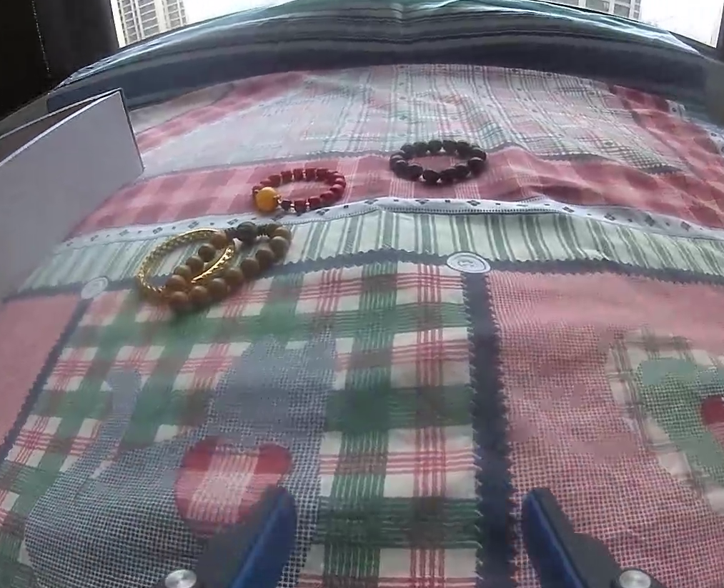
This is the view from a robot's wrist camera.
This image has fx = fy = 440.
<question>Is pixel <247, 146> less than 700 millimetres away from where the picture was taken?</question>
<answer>yes</answer>
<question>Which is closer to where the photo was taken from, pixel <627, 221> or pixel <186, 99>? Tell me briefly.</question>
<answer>Pixel <627, 221> is nearer.</answer>
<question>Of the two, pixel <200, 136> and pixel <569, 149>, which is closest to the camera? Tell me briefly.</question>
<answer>That's pixel <569, 149>.</answer>
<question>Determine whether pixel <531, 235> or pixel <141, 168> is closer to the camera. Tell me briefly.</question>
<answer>Should be pixel <531, 235>.</answer>
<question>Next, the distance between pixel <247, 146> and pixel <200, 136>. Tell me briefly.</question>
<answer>About 103 millimetres.</answer>
